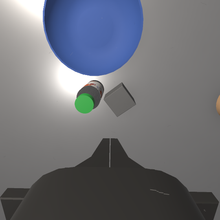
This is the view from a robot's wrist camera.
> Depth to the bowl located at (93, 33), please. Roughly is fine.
0.30 m
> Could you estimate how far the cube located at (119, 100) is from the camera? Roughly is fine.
0.30 m
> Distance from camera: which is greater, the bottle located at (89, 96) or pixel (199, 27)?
pixel (199, 27)
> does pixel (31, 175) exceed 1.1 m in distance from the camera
no
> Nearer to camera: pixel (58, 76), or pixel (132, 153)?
pixel (58, 76)
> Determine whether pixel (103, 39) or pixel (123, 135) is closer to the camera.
pixel (103, 39)
